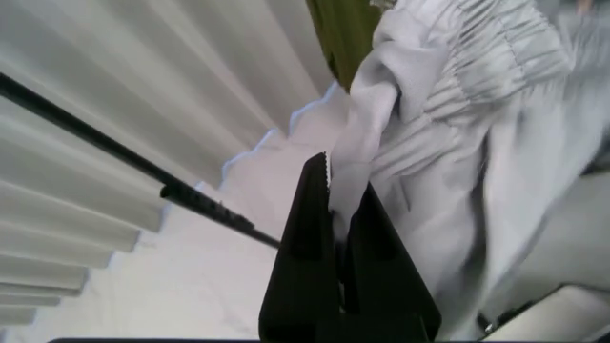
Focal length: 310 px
camera depth of point column 230, row 293 ... 1.25 m
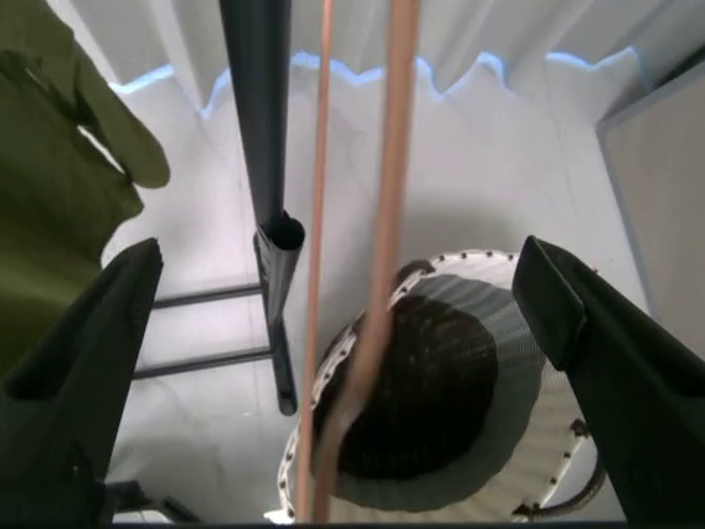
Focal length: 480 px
camera depth of point column 426, row 357 ... 1.08 m
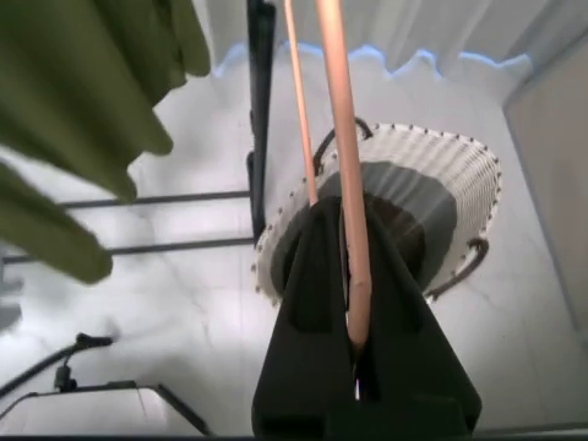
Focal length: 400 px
camera depth of point column 42, row 71 ... 0.46 m
